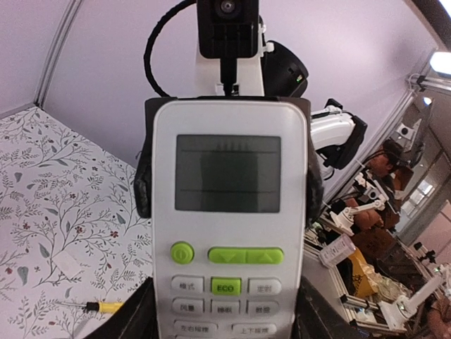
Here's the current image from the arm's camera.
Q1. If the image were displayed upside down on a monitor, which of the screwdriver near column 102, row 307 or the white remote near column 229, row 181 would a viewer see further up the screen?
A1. the screwdriver

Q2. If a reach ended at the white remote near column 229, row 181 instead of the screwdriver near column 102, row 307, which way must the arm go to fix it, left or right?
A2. left

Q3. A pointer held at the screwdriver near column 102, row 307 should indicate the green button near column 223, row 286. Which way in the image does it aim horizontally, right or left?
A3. right

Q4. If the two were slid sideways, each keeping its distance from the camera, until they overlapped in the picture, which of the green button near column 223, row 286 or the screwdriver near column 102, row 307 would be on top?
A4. the green button

